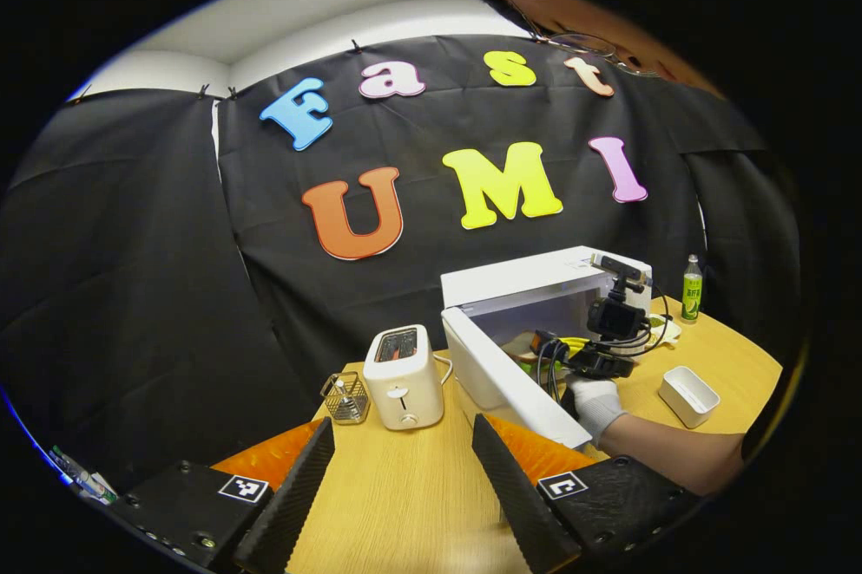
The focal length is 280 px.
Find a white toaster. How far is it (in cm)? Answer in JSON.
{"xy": [400, 374], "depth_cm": 44.3}
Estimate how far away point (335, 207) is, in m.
0.779
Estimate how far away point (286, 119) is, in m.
0.687
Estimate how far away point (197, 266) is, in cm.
61.3
